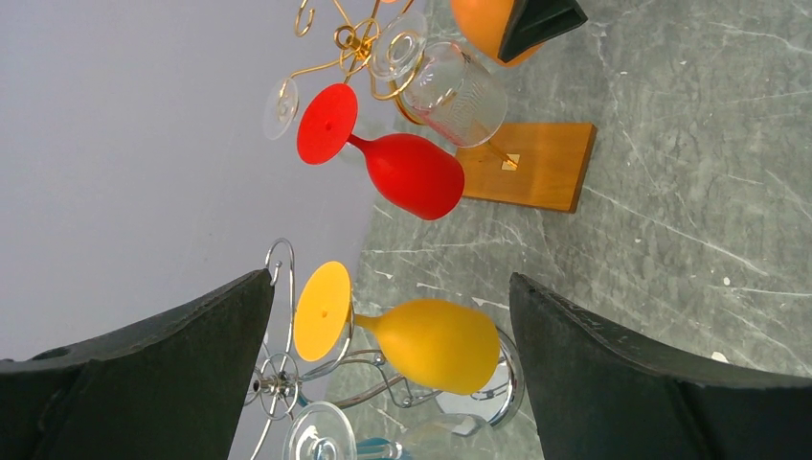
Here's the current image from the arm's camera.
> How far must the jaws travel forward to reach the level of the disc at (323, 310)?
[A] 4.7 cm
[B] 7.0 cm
B
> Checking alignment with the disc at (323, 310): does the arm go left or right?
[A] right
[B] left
B
